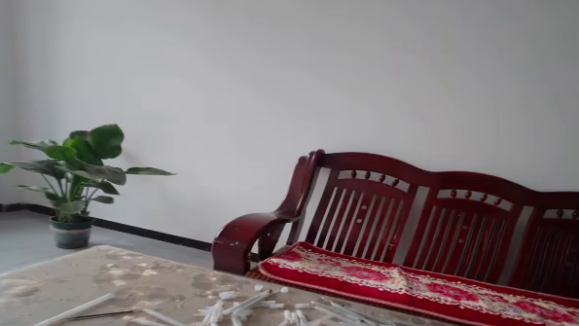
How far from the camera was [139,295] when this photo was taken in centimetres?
59.5

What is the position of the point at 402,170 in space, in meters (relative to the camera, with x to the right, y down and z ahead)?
(0.539, 0.041, 1.427)

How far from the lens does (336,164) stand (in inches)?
59.38

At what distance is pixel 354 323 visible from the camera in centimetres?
51.7

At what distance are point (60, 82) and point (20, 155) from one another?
73.8 cm

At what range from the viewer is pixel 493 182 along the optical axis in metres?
1.332

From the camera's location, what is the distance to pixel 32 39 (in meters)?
2.080

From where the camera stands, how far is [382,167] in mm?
1462

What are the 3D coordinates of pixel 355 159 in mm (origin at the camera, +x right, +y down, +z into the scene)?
(324, -26, 1494)

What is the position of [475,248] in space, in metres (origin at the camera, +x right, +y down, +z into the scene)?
(0.873, 0.513, 1.240)

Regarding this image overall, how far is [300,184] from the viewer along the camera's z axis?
1.540 m

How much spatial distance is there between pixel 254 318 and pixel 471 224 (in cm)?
117.8

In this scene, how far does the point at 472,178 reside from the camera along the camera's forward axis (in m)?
1.358

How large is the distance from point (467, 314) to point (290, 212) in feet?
3.062

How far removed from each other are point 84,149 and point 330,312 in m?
1.811

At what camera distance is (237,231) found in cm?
102.2
